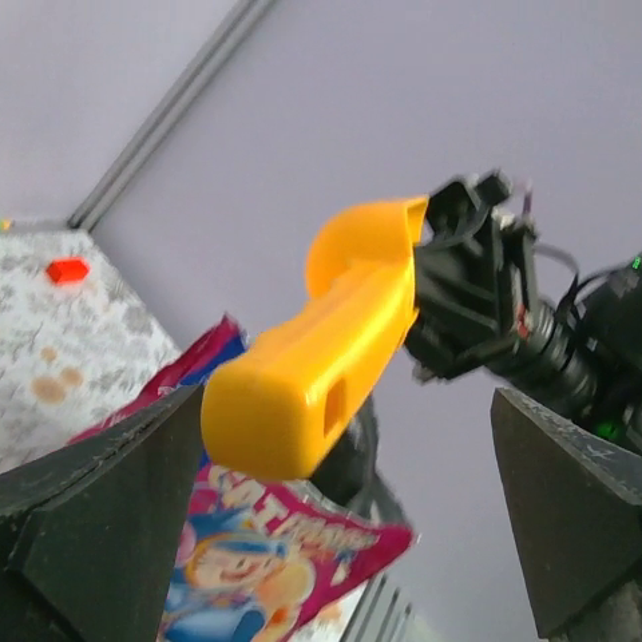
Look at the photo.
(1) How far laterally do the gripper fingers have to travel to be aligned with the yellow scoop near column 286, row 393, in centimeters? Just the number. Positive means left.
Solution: +1.1
